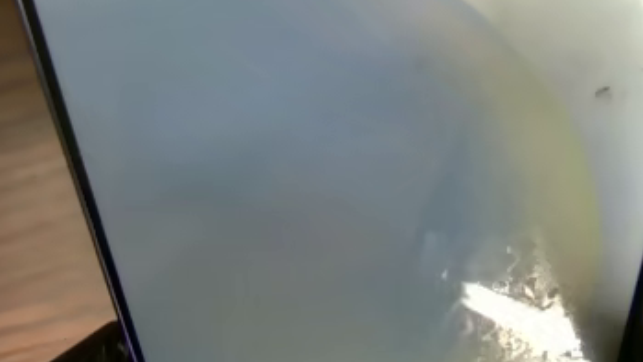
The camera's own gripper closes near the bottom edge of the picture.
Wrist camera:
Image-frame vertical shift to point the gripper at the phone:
up
